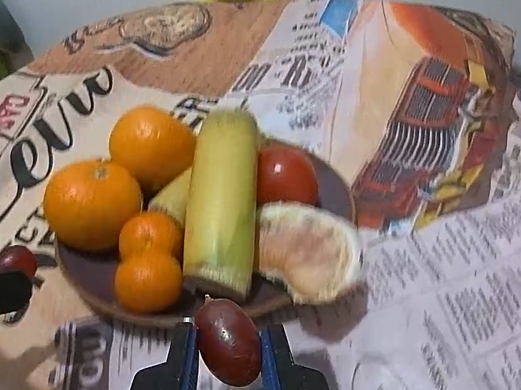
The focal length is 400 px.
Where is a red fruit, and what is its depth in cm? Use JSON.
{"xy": [227, 335], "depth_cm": 11.7}
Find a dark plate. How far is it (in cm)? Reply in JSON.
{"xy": [90, 274], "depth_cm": 22.6}
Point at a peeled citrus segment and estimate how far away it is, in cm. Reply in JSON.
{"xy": [309, 251], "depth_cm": 19.0}
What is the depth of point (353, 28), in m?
0.411
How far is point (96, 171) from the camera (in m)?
0.234
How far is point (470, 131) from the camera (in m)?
0.287
